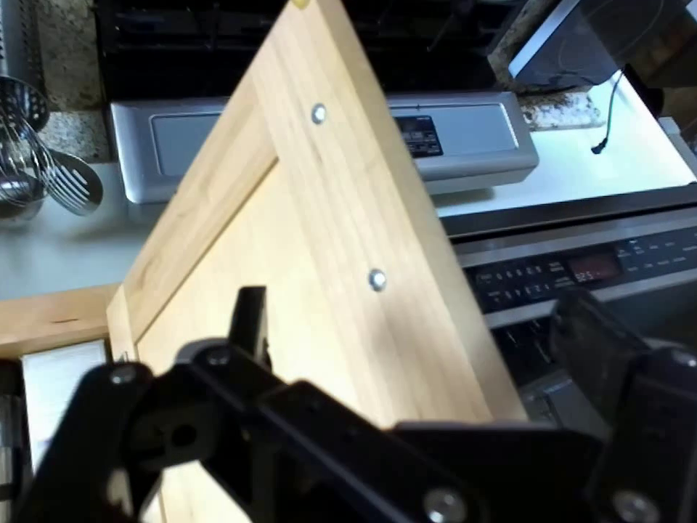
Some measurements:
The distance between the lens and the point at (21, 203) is 66.7 cm.
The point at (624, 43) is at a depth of 122.4 cm.
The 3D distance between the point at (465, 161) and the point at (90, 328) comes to 73.0 cm.
